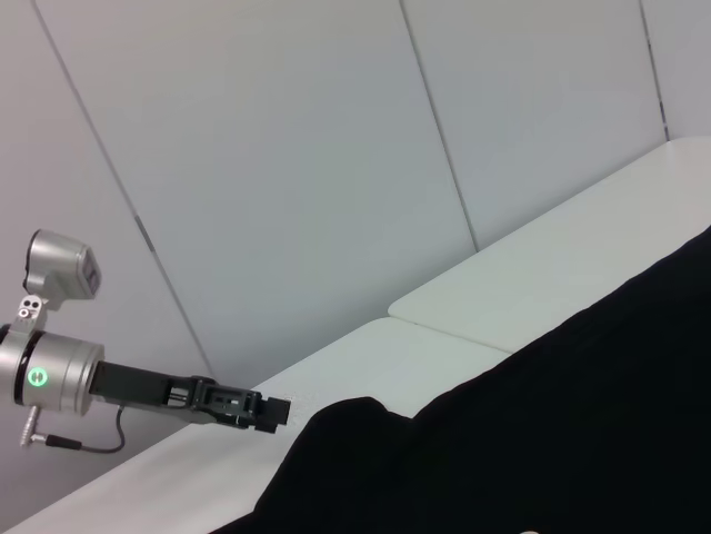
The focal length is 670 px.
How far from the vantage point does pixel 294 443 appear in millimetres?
606

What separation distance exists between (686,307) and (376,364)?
0.303 meters

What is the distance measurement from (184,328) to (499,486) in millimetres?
460

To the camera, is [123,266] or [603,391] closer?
[603,391]

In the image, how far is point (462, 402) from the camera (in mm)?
576

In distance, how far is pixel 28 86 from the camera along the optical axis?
678mm

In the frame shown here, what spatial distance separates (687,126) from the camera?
1.035 meters

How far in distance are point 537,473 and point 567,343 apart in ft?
0.565

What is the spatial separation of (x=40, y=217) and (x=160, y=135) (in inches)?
5.94

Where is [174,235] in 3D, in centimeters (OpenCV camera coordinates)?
(-21.4, -3.9, 77.0)

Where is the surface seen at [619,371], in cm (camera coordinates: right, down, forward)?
(20.4, 8.1, 53.9)

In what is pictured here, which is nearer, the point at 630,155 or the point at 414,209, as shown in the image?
the point at 414,209

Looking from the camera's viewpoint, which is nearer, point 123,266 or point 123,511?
point 123,511

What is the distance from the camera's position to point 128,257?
0.755 m

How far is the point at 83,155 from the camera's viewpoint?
28.03 inches

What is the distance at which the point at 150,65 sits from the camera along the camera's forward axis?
2.369 ft

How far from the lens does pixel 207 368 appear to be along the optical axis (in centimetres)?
81.7

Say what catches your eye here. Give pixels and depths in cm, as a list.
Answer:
- black shirt (533, 435): 50.0 cm
- white desk (522, 279): 78.0 cm
